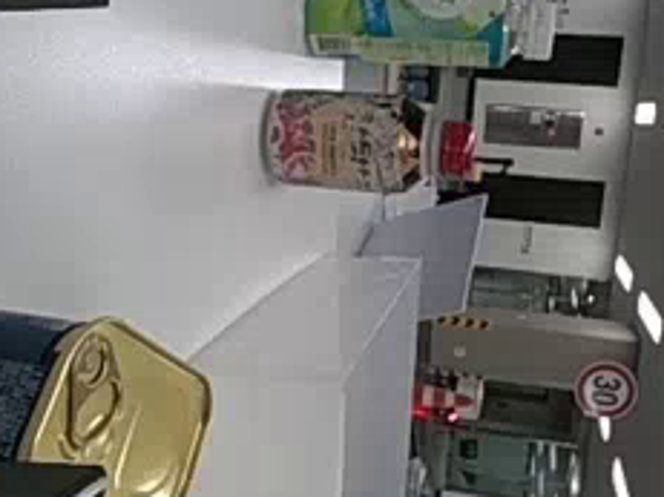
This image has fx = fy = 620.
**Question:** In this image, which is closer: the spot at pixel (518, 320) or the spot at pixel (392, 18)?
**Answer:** the spot at pixel (392, 18)

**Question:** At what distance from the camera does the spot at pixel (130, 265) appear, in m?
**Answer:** 0.288 m

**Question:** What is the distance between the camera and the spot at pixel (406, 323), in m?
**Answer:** 0.568 m

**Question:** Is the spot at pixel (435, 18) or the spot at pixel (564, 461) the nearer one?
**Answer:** the spot at pixel (435, 18)

